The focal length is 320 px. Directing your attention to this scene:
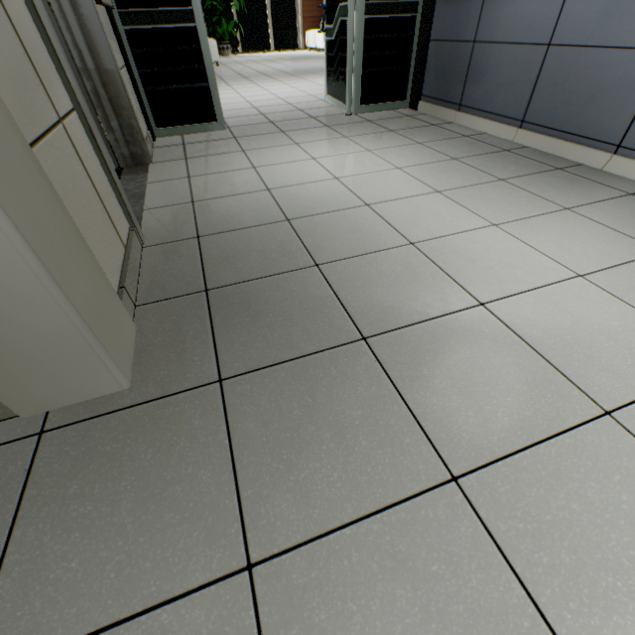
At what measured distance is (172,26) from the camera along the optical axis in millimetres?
2854

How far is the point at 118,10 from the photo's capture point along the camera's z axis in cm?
269

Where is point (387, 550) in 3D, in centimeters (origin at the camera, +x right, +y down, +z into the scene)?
(15, 49, 67)

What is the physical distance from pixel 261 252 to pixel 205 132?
267cm

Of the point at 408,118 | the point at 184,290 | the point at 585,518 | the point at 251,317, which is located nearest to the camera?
the point at 585,518

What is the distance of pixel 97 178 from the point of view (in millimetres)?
1300

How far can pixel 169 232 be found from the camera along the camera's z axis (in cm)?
176

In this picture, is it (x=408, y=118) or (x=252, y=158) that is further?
(x=408, y=118)

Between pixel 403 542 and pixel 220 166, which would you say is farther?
pixel 220 166

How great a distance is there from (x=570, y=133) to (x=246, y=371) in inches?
116

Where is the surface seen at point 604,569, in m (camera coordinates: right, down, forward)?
(0.57, 0.50, 0.63)

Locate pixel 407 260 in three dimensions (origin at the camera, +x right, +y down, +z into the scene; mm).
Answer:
(416, -265, 1473)

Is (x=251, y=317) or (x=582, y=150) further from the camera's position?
(x=582, y=150)

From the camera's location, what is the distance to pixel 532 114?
2588mm

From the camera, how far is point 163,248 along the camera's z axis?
5.36 ft

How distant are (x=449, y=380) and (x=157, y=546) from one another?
864mm

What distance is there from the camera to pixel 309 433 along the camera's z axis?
34.2 inches

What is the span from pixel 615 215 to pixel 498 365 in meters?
1.44

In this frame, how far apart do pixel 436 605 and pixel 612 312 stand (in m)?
1.18

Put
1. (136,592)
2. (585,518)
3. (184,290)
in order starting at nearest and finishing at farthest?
(136,592) < (585,518) < (184,290)

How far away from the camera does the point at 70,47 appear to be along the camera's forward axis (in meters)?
2.12

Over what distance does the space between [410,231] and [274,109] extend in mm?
3618

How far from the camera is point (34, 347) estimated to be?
0.81 metres
